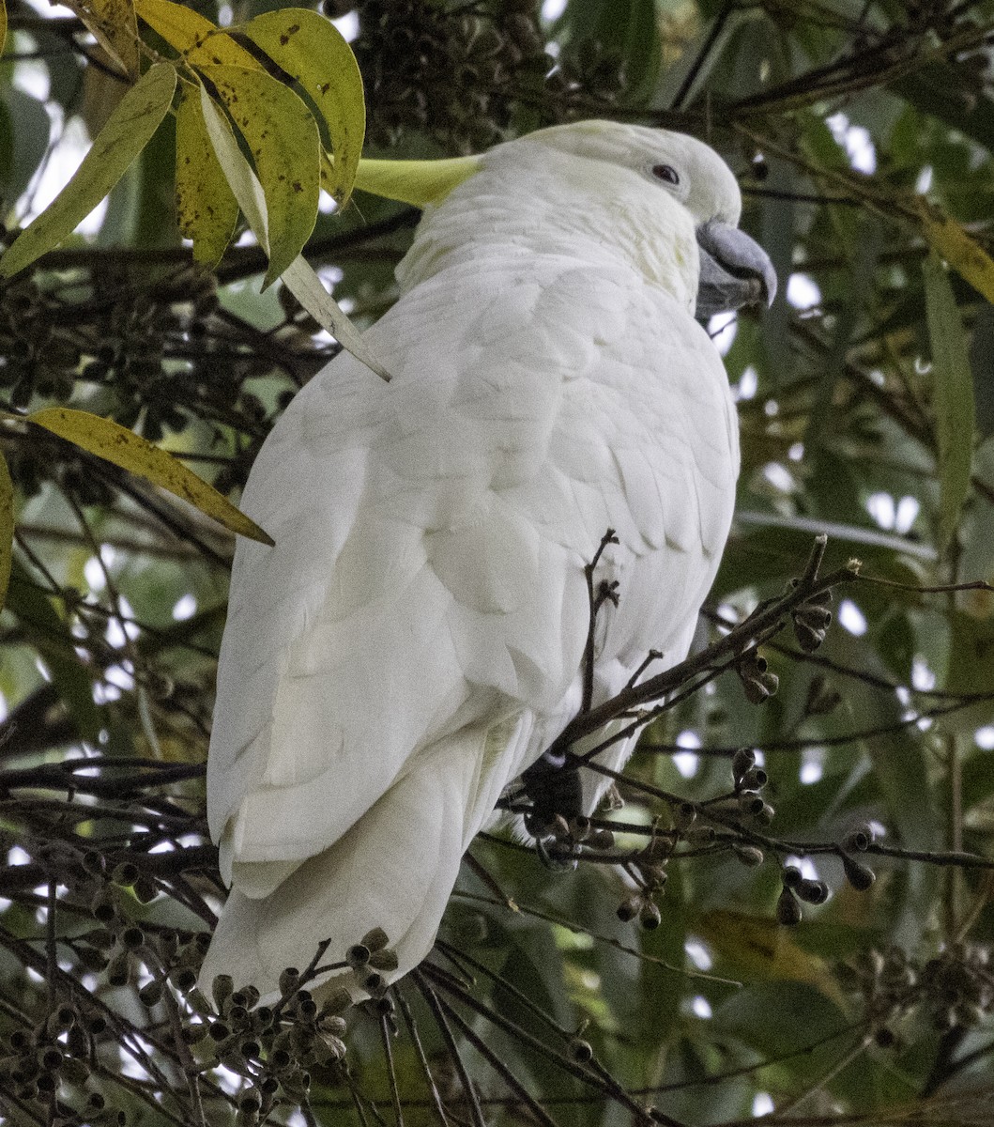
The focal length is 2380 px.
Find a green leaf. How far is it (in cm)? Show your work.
Pixel: (949, 396)
Endpoints: (933, 254), (947, 543)
Span in the image = √((947 − 933)² + (543 − 254)²) = 289 px
Physical span ≈ 15.3 cm
Distance = focal length × physical span / span in the image = 2380 × 15.3 / 289 = 126.0 cm
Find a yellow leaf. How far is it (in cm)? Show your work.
Pixel: (257, 222)
Endpoints: (201, 91), (383, 378)
Span in the image = √((383 − 201)² + (378 − 91)²) = 340 px
Physical span ≈ 12.3 cm
Distance = focal length × physical span / span in the image = 2380 × 12.3 / 340 = 86.1 cm
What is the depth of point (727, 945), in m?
1.419
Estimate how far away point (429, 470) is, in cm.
102.9
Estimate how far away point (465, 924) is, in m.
1.206
